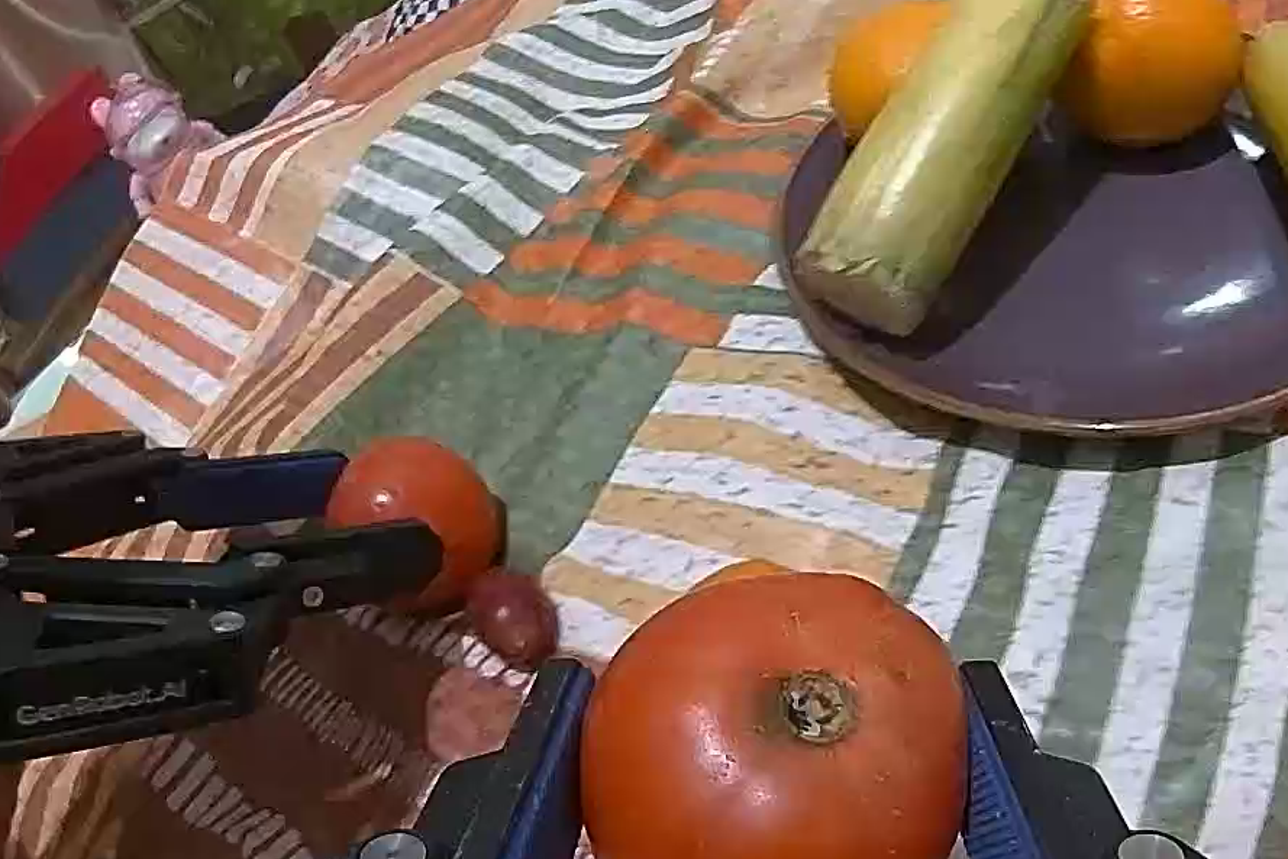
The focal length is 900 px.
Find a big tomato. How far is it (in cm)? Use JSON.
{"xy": [775, 735], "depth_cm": 9.1}
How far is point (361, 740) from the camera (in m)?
0.200
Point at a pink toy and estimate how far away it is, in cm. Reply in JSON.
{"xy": [148, 126], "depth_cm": 73.5}
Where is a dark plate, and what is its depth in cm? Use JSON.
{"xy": [1130, 290], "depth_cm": 22.0}
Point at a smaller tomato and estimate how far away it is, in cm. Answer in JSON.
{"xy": [397, 480], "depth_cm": 21.5}
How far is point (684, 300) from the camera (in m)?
0.268
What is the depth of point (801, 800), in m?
0.088
